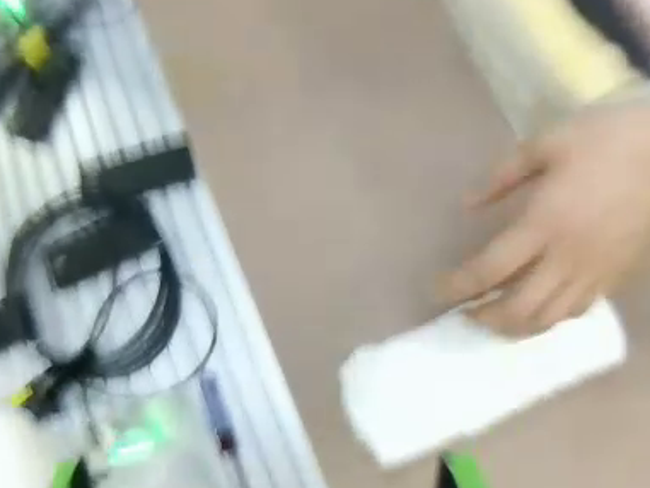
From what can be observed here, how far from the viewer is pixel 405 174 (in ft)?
1.820

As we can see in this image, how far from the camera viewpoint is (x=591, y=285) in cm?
38.5

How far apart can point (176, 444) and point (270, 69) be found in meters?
0.410

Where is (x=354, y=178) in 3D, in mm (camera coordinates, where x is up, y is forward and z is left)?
(59, 557, -27)

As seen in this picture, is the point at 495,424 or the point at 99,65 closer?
the point at 495,424

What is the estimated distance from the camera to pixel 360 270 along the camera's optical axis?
21.16 inches

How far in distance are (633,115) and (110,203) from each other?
1.878ft

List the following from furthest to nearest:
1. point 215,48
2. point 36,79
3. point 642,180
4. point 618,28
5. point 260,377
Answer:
1. point 36,79
2. point 260,377
3. point 215,48
4. point 618,28
5. point 642,180

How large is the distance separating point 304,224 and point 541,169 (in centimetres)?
22.6

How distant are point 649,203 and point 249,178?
1.135 ft

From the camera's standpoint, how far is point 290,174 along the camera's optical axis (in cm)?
56.3

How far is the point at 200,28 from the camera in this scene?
0.612 metres

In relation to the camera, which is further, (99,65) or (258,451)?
(99,65)

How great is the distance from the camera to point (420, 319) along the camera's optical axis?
524 millimetres

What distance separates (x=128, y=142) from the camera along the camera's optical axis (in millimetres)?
743

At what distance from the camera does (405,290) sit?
20.90 inches

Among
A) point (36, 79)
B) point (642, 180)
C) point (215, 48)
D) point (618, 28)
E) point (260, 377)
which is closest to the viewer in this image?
point (642, 180)

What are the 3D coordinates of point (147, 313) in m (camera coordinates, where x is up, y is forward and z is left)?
(-0.078, 0.688, 0.203)

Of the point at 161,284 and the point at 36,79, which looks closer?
the point at 161,284

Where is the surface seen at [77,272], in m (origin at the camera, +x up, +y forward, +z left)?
(-0.031, 0.695, 0.293)

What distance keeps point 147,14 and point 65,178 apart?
0.246 metres

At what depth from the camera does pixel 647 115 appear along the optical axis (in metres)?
0.356

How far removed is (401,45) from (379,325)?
273mm
